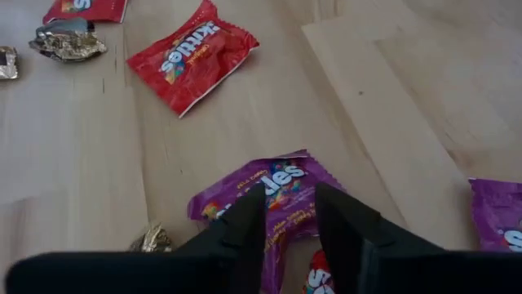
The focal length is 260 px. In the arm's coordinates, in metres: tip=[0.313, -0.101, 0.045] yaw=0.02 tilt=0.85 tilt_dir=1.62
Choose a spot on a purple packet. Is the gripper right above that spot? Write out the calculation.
Purple packet: pixel (290, 172)
Where the gripper would land: (284, 211)
Offset right in the picture ≈ 0.005 m
Offset up in the picture ≈ 0.026 m
Picture right, in the arm's axes = (cos(yaw), sin(yaw)) = (cos(0.02), sin(0.02)) = (1.000, 0.020)
Picture up, in the arm's axes = (-sin(yaw), cos(yaw)) = (-0.020, 1.000)
Move = offset right × picture right + offset up × picture up = 0.005 × (1.000, 0.020) + 0.026 × (-0.020, 1.000) = (0.004, 0.026) m
Target = tip + move = (0.313, -0.101) + (0.004, 0.026) = (0.317, -0.075) m
Distance to move = √(0.004² + 0.026²) = 0.026 m
Lined up (within 0.02 m)? 0.026 ≥ 0.02, so no
